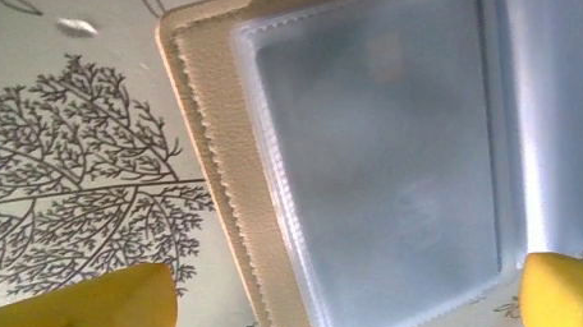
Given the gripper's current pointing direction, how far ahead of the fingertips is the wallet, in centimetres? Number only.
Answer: 3.5
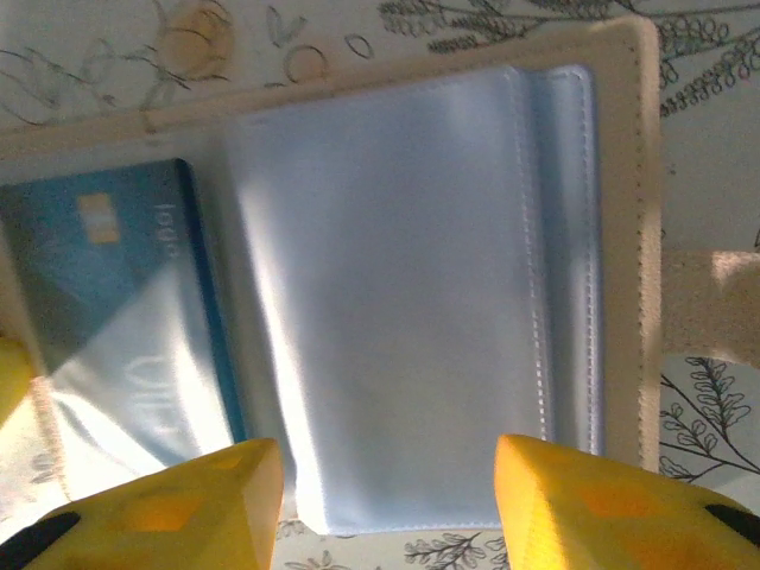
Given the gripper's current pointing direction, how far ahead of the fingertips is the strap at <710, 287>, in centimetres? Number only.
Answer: 1.1
